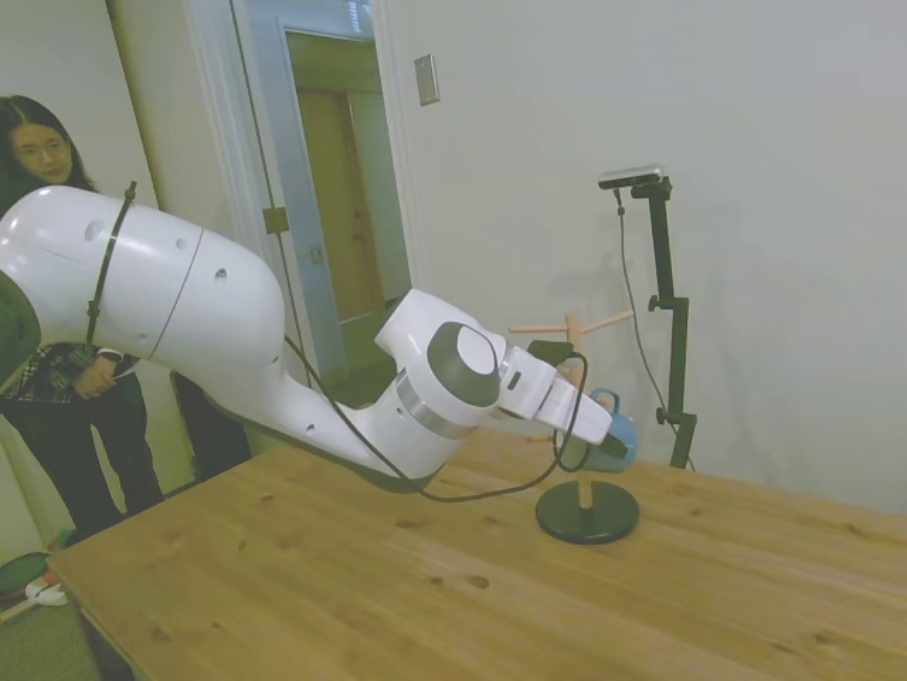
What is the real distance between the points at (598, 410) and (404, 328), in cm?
22.0
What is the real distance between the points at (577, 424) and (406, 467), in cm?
18.1
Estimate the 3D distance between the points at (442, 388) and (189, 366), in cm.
21.0
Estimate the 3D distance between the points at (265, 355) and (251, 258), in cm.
7.8
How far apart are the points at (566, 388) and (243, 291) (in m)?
0.330
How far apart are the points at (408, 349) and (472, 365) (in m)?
0.067
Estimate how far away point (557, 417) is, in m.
0.573
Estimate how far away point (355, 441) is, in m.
0.553
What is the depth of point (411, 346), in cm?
54.7
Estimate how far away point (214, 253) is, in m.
0.416
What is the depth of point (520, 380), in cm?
59.2
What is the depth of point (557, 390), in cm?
58.0
